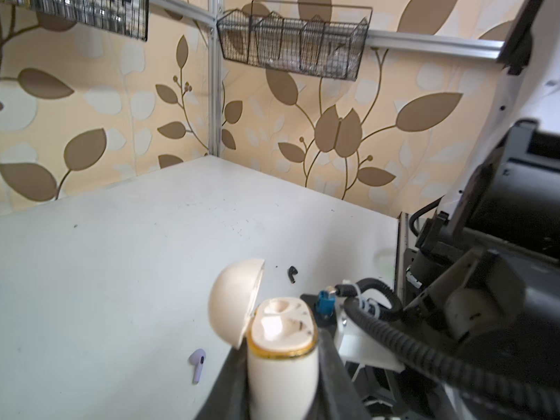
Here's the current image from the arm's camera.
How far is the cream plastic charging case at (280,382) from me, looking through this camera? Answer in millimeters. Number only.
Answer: 61
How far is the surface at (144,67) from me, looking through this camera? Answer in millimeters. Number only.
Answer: 638
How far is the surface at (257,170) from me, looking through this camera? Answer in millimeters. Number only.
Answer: 923
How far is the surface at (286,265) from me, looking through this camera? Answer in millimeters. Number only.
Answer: 446
